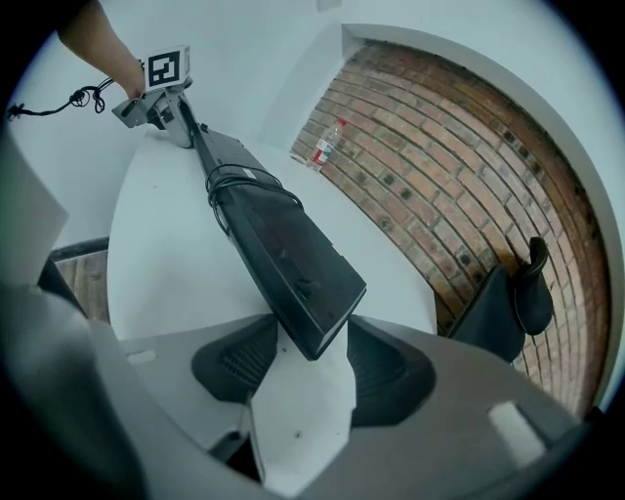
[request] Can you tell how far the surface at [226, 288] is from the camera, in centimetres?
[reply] 10.7 cm.
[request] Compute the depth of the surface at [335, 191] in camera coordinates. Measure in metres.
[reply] Somewhere near 0.505 m.
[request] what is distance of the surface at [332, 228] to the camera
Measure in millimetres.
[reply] Somewhere near 290 mm.
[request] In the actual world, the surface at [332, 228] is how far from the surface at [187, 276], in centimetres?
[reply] Close to 24.6 cm.
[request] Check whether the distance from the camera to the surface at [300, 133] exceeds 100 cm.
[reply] No
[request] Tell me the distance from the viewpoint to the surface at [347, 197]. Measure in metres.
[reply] About 0.549 m.
